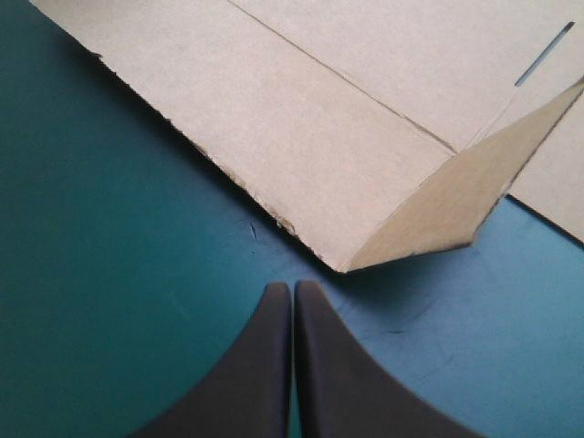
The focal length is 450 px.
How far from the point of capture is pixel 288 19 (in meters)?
0.301

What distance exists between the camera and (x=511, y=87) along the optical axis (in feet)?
0.858

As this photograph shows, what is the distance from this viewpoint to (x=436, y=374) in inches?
8.17

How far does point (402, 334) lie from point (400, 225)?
0.054 meters

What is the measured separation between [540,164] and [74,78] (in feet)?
0.949

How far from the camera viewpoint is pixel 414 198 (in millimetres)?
228

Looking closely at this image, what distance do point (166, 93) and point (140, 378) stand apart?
0.155m

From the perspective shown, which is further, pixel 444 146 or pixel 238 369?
pixel 444 146

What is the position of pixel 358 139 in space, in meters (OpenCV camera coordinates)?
(0.040, -0.033, 0.256)

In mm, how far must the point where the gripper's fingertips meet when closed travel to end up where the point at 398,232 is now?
93

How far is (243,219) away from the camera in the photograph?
248 millimetres

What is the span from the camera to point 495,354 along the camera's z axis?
20.8cm

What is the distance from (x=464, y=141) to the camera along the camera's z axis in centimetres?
25.1

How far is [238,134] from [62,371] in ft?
0.497

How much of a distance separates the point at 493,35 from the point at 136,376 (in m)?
0.278

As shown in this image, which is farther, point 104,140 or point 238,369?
point 104,140

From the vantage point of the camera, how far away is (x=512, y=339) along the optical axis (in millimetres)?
209

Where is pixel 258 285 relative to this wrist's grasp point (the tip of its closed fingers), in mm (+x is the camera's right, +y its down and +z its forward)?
(-17, 14, 113)

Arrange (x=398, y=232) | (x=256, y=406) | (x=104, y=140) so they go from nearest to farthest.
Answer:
1. (x=256, y=406)
2. (x=398, y=232)
3. (x=104, y=140)

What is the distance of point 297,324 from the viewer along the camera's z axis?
9.8cm

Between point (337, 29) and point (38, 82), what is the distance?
0.201 metres

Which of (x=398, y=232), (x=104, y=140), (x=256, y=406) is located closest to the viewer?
(x=256, y=406)

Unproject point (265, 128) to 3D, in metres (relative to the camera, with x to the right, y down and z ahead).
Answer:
(-0.013, -0.040, 0.260)

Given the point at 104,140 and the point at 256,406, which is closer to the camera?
the point at 256,406

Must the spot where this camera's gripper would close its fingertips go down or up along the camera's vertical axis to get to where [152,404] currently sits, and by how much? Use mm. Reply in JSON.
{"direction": "down", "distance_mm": 67}

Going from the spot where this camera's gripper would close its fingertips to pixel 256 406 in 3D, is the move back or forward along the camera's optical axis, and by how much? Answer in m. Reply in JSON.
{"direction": "back", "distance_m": 0.055}

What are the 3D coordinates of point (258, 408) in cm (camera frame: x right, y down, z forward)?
(-0.4, 3.0, 6.5)
